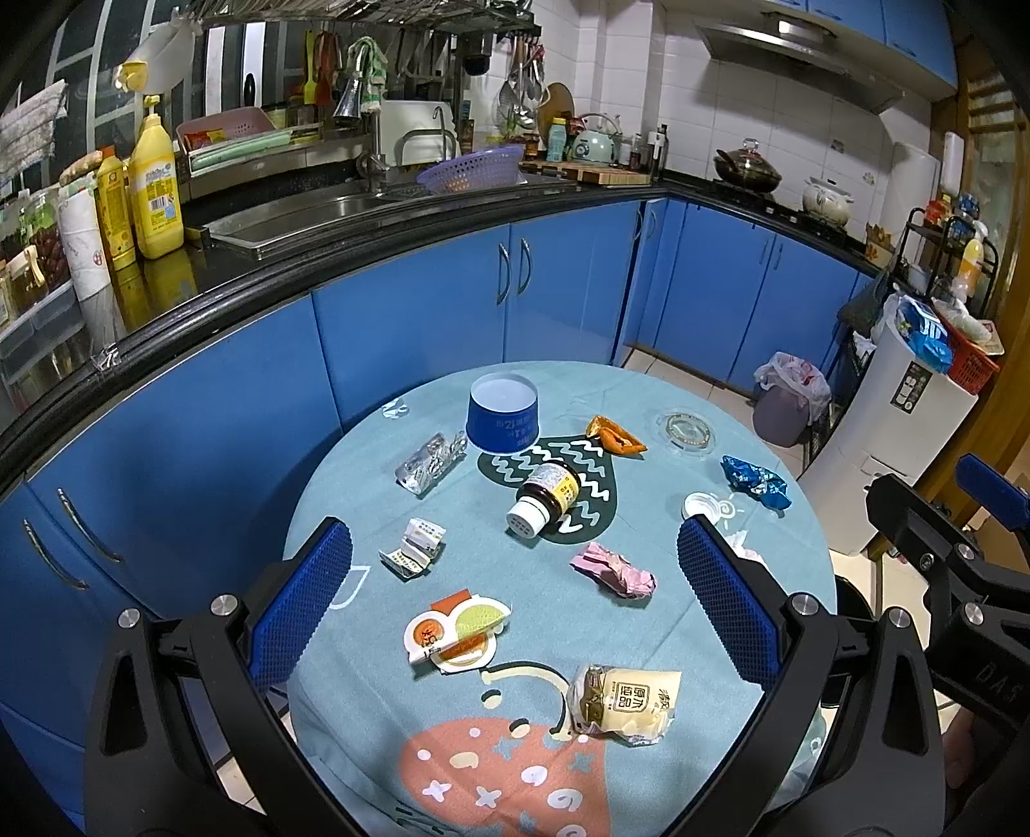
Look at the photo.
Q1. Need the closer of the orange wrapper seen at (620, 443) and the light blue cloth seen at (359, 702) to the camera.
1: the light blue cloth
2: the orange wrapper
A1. 1

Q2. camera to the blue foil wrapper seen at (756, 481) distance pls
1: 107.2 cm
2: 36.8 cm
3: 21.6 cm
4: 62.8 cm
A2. 2

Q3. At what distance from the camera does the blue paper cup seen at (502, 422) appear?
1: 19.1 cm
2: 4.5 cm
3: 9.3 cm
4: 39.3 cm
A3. 4

